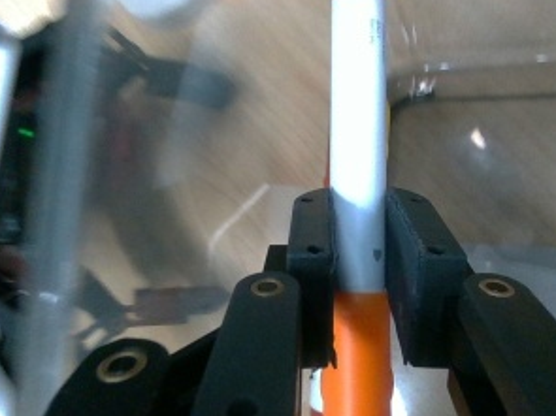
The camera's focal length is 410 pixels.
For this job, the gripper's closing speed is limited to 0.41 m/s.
If you measured straight from the point at 187,38 to the orange-capped marker at 357,191 with a ruler, what would you get? I need it in cm. Answer in JSON. -> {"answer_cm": 16.9}
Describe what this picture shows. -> A black two-fingered gripper holds a white and orange marker upright in the view, with clear plastic surfaces and a blurry wood-grain surface behind it.
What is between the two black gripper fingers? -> A white and orange marker is between the two black gripper fingers.
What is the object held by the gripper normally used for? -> Writing or drawing
the depth at the point at 123,230? I need it in cm. Answer in JSON. -> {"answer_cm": 23.7}
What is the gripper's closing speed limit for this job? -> The gripper's closing speed limit is 0.41 m/s.
